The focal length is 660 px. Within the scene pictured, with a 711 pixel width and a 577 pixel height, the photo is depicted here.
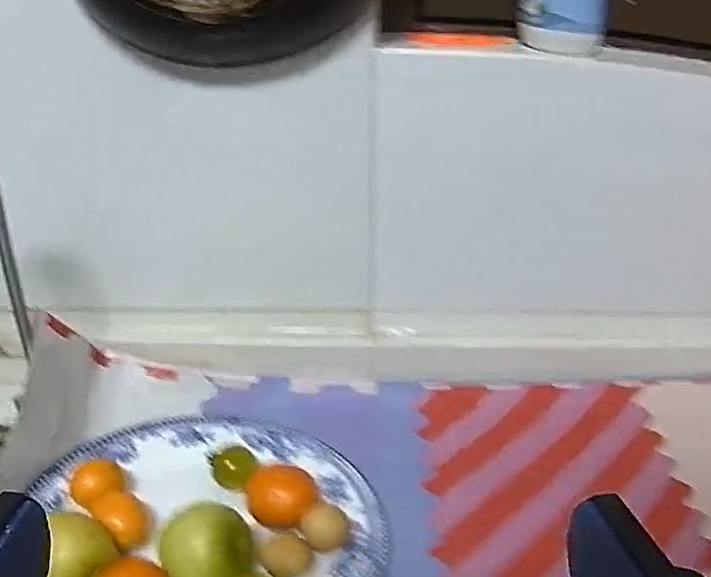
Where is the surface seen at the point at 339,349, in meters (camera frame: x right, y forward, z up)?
(-0.011, 0.477, -0.044)

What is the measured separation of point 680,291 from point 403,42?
280mm

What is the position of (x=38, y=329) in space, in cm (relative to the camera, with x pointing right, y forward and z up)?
(-20.1, 38.4, -2.5)

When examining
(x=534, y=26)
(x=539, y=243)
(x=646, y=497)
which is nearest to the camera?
(x=646, y=497)

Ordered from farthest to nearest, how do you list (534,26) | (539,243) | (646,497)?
1. (539,243)
2. (534,26)
3. (646,497)

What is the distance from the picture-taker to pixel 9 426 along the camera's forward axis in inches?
17.48

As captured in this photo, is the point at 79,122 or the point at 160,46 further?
the point at 79,122

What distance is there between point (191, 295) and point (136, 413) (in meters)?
0.096

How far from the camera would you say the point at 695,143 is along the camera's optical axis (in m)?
0.420

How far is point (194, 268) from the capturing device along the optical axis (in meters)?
0.467

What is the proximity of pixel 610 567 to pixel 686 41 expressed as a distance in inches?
19.30

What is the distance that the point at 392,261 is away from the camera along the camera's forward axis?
463mm

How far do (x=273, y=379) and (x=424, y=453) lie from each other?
0.421 ft

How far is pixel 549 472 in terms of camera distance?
40.5 centimetres

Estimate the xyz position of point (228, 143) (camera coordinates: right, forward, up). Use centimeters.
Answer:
(-8.4, 42.8, 9.7)

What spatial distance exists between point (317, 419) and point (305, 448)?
1.56 inches

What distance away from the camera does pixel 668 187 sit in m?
0.435

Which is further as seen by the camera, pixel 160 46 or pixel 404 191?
pixel 404 191

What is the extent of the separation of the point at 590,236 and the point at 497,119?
0.110 m

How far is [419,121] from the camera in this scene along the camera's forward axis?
420mm

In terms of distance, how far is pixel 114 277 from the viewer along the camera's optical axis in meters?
0.471

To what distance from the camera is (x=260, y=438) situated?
42.2cm

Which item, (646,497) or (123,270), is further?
(123,270)
